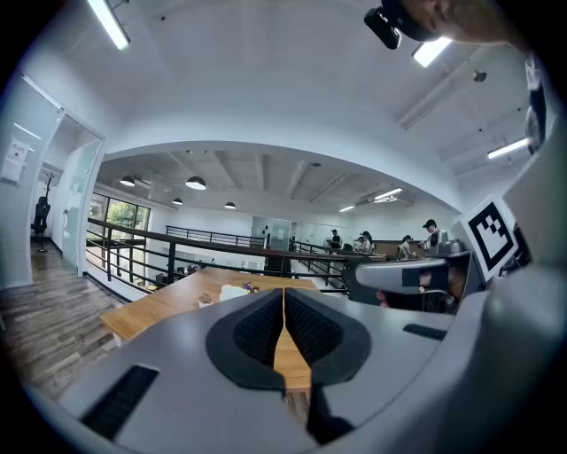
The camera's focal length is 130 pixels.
Query: I want to know how far the spot at pixel [380, 176] is from the camera. Use metres. Round it. Leave out the unit.
Result: 1.7
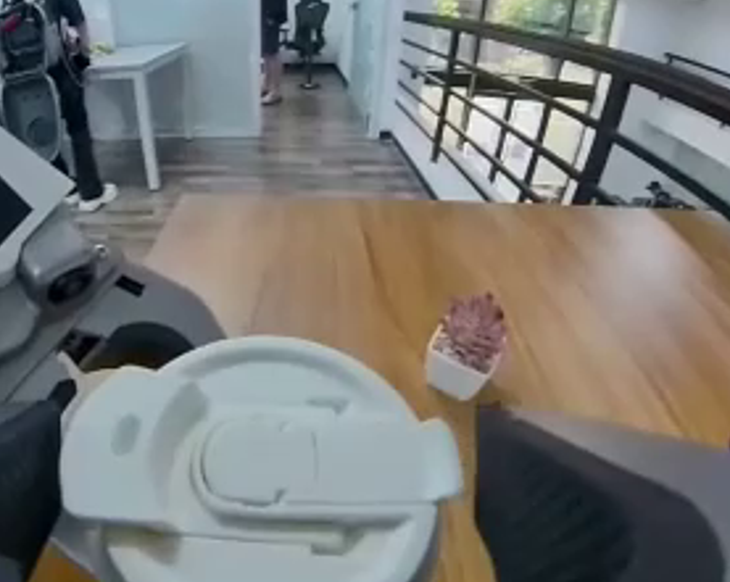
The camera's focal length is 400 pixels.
Query: I want to know how far the spot at pixel [43, 225] is from the camera. Use metres. Round it. Leave out the unit.
Result: 0.1
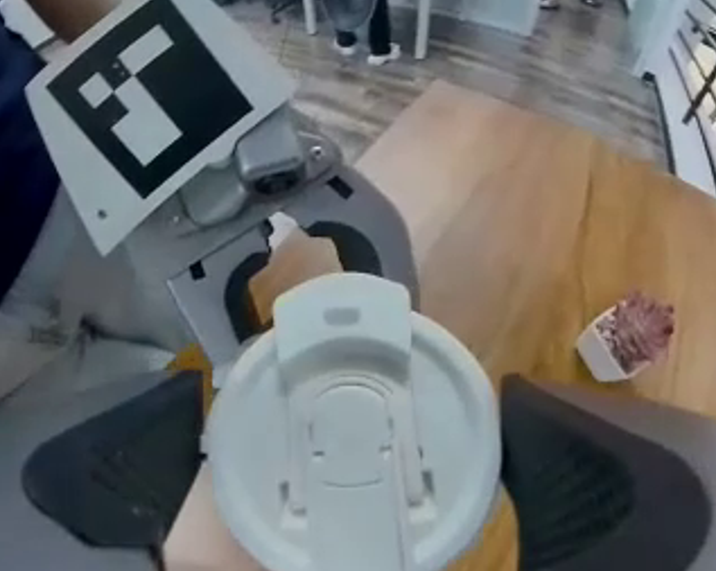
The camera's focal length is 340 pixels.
Query: I want to know how far the spot at pixel [287, 120] is from the camera. Use metres. Round it. Leave out the unit.
Result: 0.1
